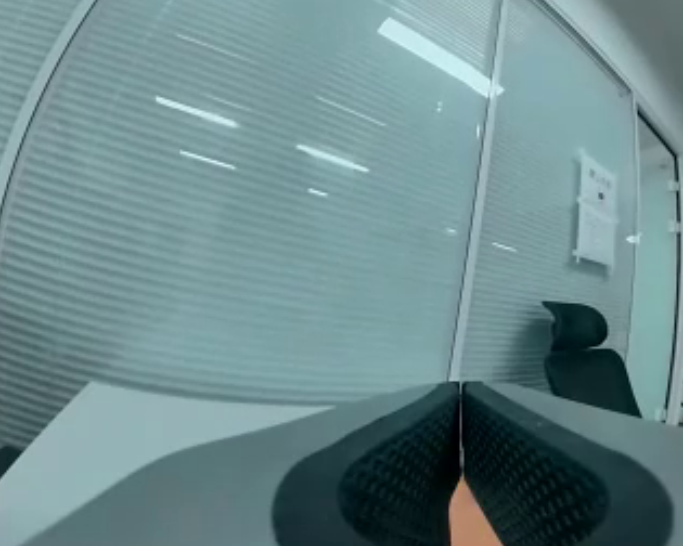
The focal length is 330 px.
<question>What's the distance to point (x=183, y=57) from the camera position?
(A) 2.913 m
(B) 1.419 m
(C) 0.337 m
(D) 0.691 m</question>
<answer>(D) 0.691 m</answer>
<question>how far away is point (x=204, y=384) from the camera in this shot
(A) 1.552 m
(B) 3.265 m
(C) 0.738 m</question>
<answer>(C) 0.738 m</answer>
<question>How far from the camera would you say point (x=549, y=135) is?
(A) 5.391 m
(B) 1.057 m
(C) 1.819 m
(D) 3.132 m</question>
<answer>(B) 1.057 m</answer>
<question>What is the true 3D distance from point (x=549, y=135) to point (x=640, y=126)?
(A) 2.453 m
(B) 1.292 m</question>
<answer>(B) 1.292 m</answer>
<question>Find the distance between point (x=538, y=237) and point (x=493, y=170).
(A) 1.517 m
(B) 0.703 m
(C) 3.270 m
(D) 0.326 m</question>
<answer>(D) 0.326 m</answer>
<question>What's the range from the camera to point (x=538, y=237)?
(A) 2.166 m
(B) 4.500 m
(C) 1.043 m
(D) 0.502 m</question>
<answer>(C) 1.043 m</answer>
<question>i need the depth for point (x=493, y=170)
(A) 0.454 m
(B) 0.660 m
(C) 1.395 m
(D) 0.960 m</question>
<answer>(D) 0.960 m</answer>
<question>camera to point (x=642, y=206) distance pls
(A) 1.410 m
(B) 0.662 m</question>
<answer>(A) 1.410 m</answer>
